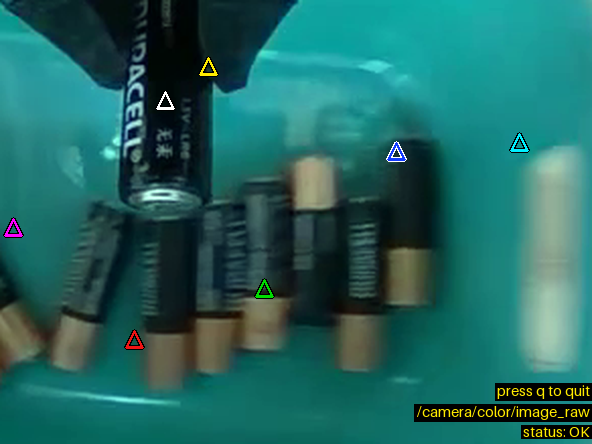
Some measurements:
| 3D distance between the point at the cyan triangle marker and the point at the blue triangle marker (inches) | 1.7 |
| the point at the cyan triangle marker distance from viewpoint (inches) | 6.5 |
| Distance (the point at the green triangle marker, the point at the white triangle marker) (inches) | 4.4 |
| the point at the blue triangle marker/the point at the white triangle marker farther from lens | point at the blue triangle marker |
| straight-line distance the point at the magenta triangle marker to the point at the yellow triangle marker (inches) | 5.1 |
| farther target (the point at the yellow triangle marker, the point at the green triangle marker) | point at the green triangle marker |
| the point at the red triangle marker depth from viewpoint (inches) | 7.9 |
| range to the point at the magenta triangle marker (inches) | 7.8 |
